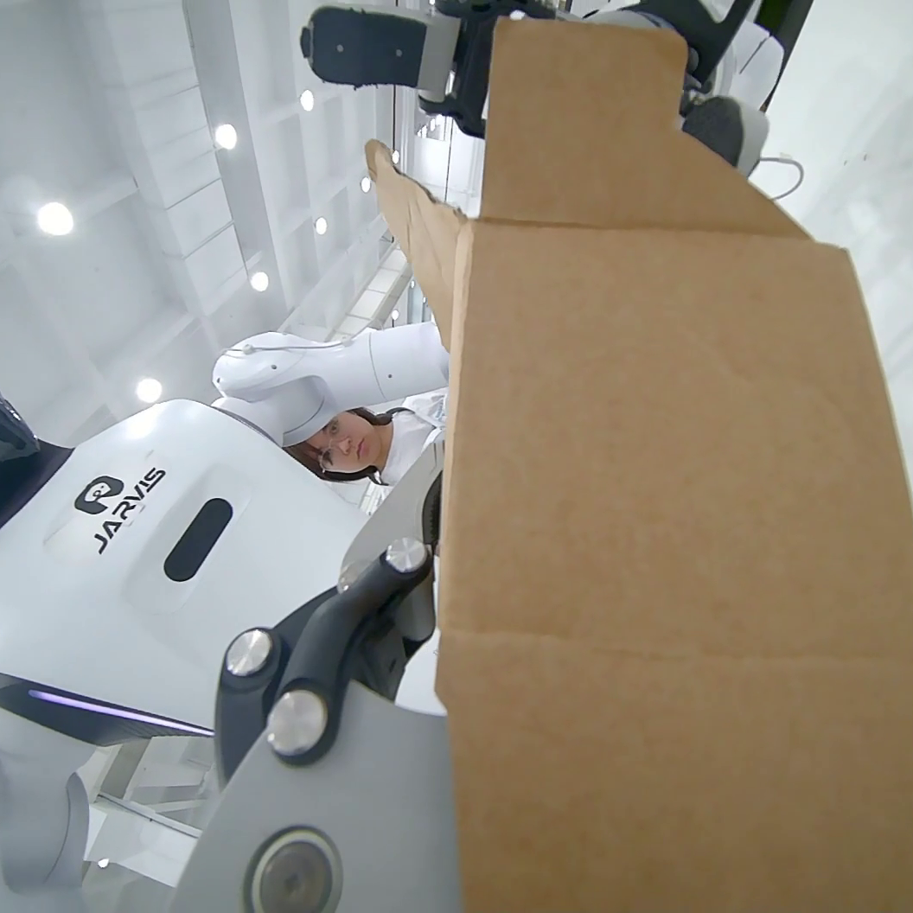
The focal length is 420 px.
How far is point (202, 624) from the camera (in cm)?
29.2
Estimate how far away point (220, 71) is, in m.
3.566
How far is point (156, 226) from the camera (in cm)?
371.9
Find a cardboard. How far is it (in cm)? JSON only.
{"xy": [688, 686], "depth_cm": 4.7}
